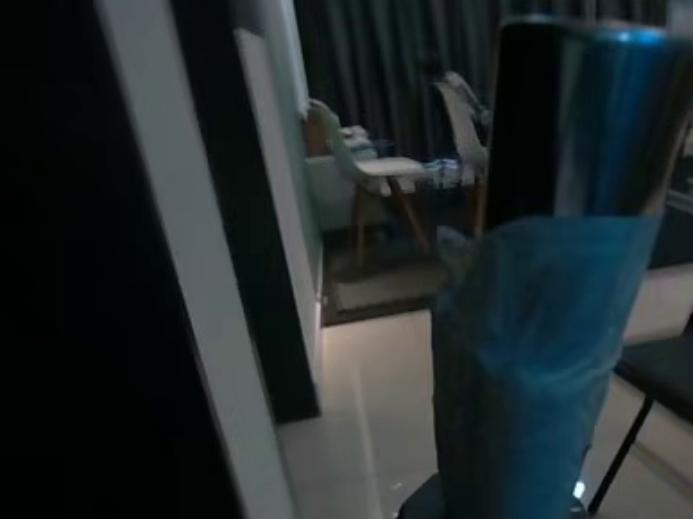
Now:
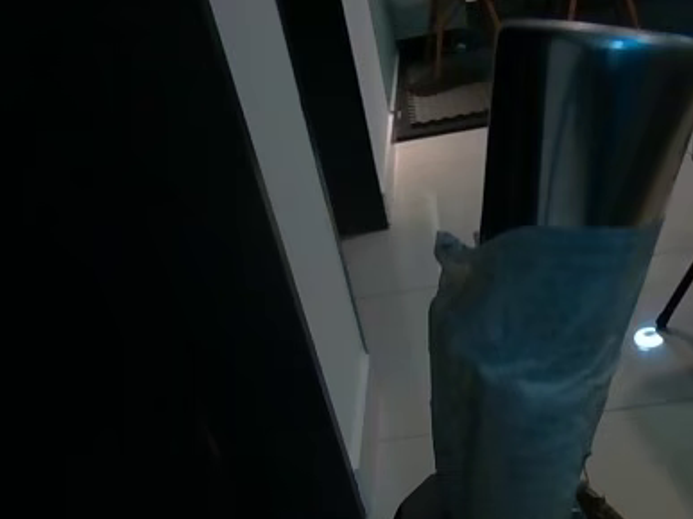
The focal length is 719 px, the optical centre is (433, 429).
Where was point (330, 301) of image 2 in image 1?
[276, 516]
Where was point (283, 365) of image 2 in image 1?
out of view
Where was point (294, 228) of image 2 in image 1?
[246, 456]
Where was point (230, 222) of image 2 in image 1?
[186, 463]
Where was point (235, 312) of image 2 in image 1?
out of view
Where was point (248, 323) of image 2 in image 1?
out of view
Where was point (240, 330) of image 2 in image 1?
out of view
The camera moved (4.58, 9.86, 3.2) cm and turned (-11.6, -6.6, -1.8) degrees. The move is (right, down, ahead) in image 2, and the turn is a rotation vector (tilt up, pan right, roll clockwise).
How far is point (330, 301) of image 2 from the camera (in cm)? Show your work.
In image 1: (276, 516)
Lens distortion: small
Without the rotation = (276, 516) rotated by (11.6, 6.6, 1.8) degrees = (361, 366)
Shift in y = 366 − 301 = 65 px
Pixels from centre = 366 − 429 = -63 px
Depth = (focal length × move down − pixels from centre × move ahead) ÷ shift = (719 × 9.86 − (-63) × 3.2) ÷ 65 = (7089.34 − (-201.6)) ÷ 65 = 7290.94 ÷ 65 = 112.2 cm
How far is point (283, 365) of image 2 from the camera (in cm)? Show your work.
In image 1: out of view, so can't triangulate
Estimated depth ≈ 95.0 cm
